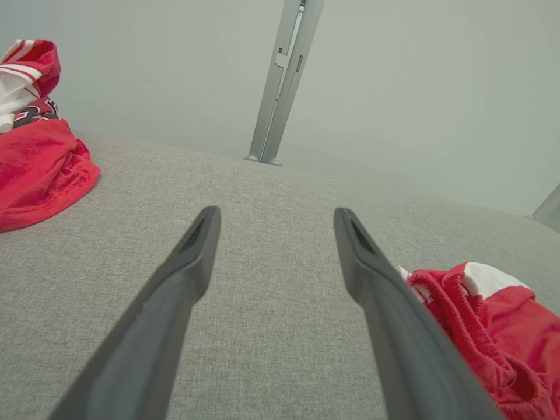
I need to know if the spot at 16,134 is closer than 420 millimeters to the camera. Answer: yes
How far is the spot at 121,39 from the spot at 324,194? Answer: 544 millimeters
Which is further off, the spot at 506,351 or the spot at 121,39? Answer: the spot at 121,39
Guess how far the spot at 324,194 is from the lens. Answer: 394 millimeters
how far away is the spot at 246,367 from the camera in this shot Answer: 181 millimeters
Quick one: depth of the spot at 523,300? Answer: 253 millimeters
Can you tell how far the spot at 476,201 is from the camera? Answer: 946 millimeters
